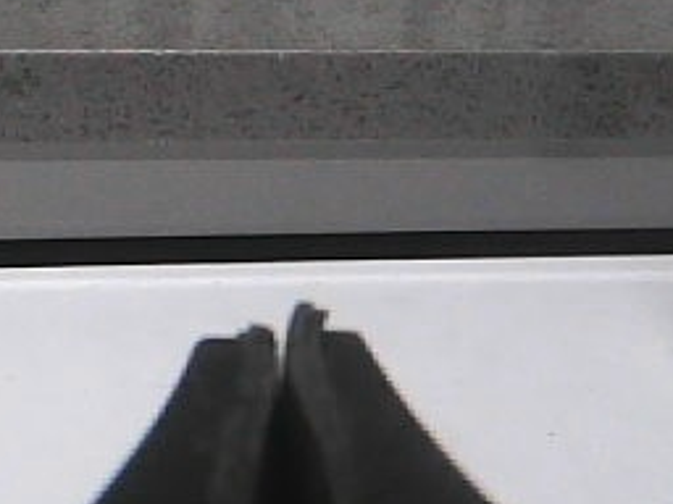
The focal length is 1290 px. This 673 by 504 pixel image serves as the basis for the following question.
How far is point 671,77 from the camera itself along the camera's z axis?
0.526m

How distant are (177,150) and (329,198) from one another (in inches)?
2.78

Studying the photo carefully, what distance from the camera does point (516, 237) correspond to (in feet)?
1.864

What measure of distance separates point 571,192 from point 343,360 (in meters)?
0.458

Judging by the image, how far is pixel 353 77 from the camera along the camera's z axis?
50.7cm

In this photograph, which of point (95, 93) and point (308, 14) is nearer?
point (95, 93)

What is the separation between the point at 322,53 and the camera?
50.0cm

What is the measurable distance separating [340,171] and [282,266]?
0.047m

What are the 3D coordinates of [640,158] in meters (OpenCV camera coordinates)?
(0.129, -0.040, 0.554)

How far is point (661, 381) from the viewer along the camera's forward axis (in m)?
0.483

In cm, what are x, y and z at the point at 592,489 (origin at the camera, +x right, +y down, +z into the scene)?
(8.1, 7.5, 42.6)

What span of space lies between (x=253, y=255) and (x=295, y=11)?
4.20 inches

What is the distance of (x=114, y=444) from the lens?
1.418ft

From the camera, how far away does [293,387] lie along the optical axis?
4.41 inches

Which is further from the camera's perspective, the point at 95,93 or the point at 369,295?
the point at 369,295

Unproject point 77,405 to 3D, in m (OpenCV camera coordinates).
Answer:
(-0.090, 0.053, 0.450)

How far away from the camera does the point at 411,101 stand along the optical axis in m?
0.515

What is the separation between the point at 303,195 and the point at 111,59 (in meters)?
0.104

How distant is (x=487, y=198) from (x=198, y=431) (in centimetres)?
46.3

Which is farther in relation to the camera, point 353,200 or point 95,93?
point 353,200

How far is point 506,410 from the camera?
1.511 feet
